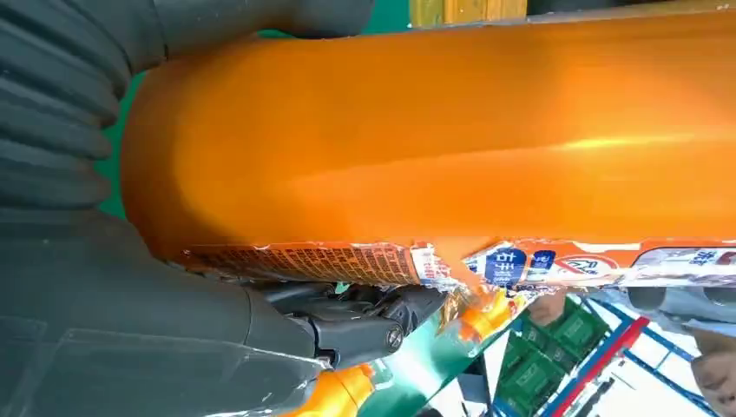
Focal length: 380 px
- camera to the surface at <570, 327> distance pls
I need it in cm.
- Its depth is about 281.5 cm.
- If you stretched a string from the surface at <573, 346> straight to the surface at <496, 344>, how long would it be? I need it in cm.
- I'd say 230.4 cm.
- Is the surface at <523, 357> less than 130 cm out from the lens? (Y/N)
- N.
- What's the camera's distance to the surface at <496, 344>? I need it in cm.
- Roughly 88.3 cm from the viewpoint.
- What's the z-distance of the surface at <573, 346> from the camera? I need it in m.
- That's 2.732 m.
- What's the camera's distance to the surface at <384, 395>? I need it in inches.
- It's about 24.1 in away.
